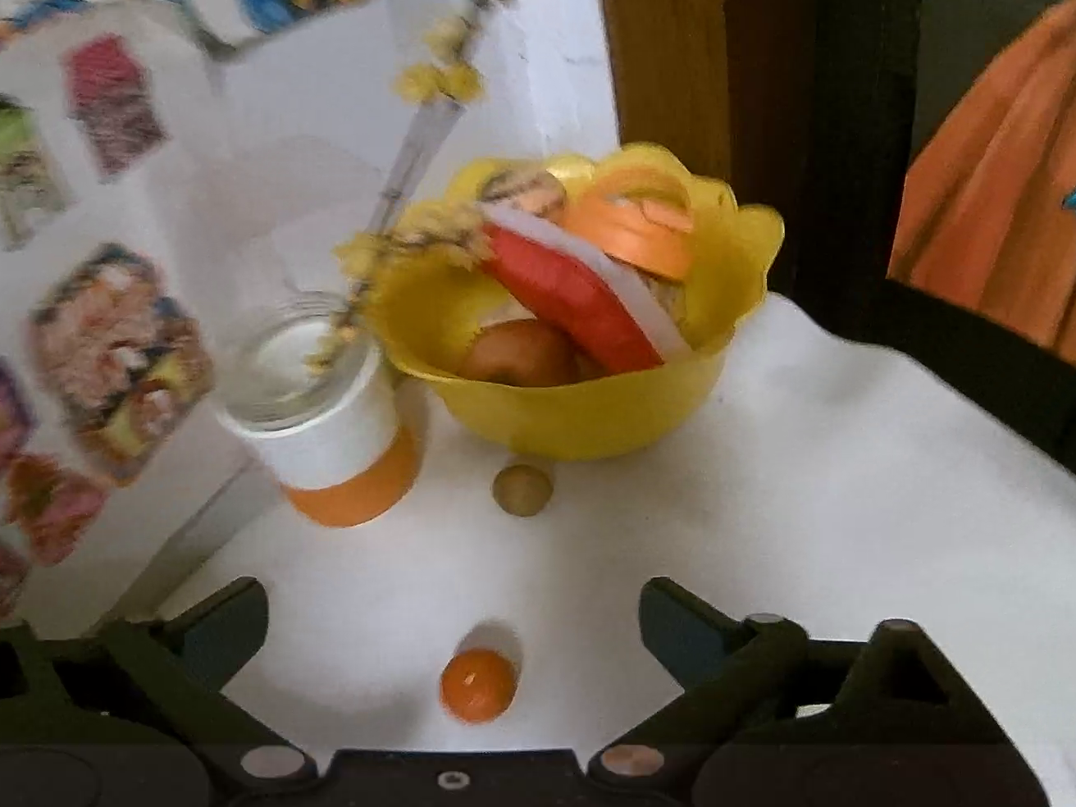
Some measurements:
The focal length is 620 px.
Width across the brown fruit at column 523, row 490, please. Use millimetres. 30 mm
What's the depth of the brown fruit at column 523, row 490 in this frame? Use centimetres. 30.1 cm
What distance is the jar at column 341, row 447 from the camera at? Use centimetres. 28.1 cm
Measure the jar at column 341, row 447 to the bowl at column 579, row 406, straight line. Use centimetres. 10.9 cm
